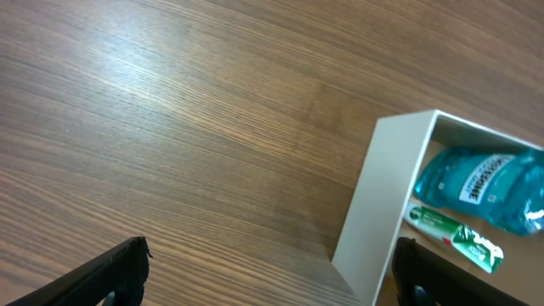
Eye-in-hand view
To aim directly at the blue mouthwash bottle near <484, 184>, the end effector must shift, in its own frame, down.
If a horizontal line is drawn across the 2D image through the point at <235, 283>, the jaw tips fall above it.
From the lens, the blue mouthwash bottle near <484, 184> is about 0.25m away.
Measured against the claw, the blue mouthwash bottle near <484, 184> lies right.
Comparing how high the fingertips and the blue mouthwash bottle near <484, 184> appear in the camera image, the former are lower.
